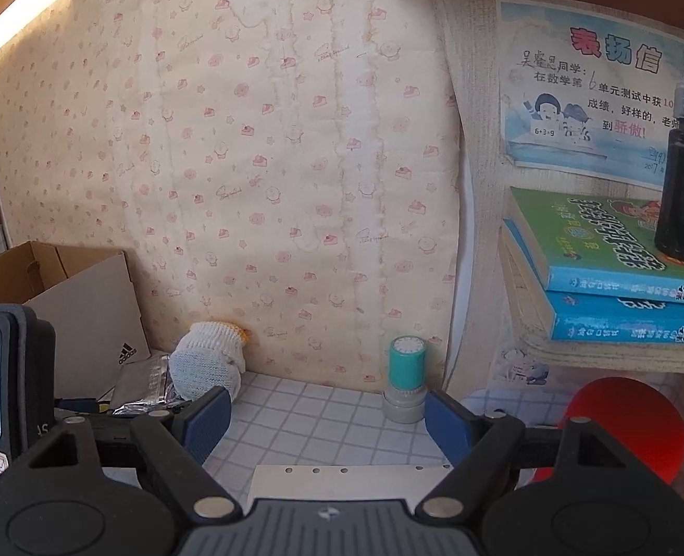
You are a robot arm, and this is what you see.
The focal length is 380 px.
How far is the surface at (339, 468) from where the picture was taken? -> 9.4 inches
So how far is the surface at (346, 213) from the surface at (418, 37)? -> 4.8 inches
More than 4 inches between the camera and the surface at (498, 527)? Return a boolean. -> false
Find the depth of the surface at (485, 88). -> 7.1 inches
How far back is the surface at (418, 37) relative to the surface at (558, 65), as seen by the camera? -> 1.2 inches
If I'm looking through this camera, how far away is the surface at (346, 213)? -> 9.9 inches
